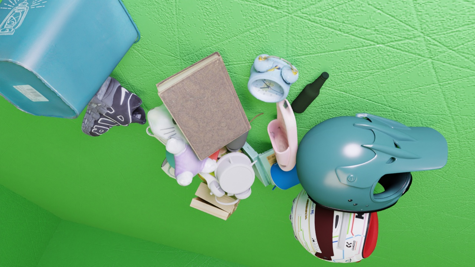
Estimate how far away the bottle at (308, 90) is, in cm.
68.6
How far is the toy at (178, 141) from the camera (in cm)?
82.5
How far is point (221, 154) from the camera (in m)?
0.976
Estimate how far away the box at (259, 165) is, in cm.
100.4
